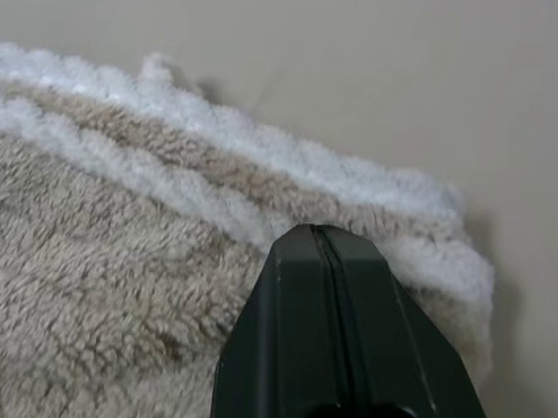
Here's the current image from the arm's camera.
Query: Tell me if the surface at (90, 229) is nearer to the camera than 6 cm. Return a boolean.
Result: False
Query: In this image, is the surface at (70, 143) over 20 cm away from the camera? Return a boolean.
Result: False
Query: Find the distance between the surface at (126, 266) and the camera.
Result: Around 8.9 cm.
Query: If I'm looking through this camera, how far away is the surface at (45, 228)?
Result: Around 9.5 cm.
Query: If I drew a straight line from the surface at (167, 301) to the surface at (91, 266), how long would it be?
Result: Around 1.6 cm.
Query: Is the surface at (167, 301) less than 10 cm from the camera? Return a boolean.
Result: True
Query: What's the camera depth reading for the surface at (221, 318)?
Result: Around 8.4 cm.
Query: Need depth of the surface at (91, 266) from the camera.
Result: Around 8.9 cm.
